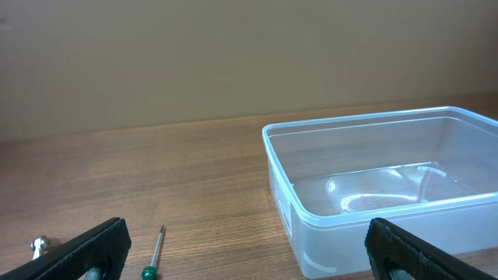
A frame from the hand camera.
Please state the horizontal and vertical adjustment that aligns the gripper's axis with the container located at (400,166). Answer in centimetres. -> right 24.1 centimetres, down 14.0 centimetres
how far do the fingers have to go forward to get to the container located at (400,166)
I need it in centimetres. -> 27.2 centimetres
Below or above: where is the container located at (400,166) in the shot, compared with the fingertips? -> above
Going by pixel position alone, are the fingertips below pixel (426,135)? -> yes
